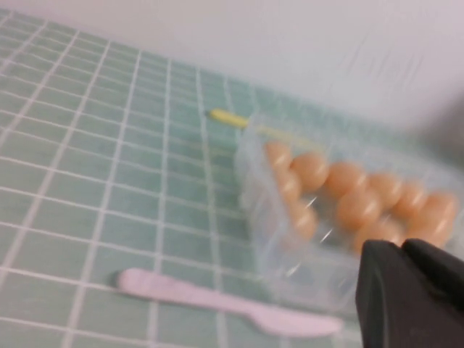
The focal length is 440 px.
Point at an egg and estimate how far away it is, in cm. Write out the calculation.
Location: (309, 166)
Edge pixels: (303, 154), (320, 186)
Span in pixels = sqrt((320 - 303)^2 + (186 - 154)^2) = 36 px
True span ≈ 4.1 cm
Distance = focal length * true span / span in pixels = 440 * 4.1 / 36 = 50.1 cm
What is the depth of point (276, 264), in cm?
32.8
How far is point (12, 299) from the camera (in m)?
0.25
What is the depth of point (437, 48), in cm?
76.2
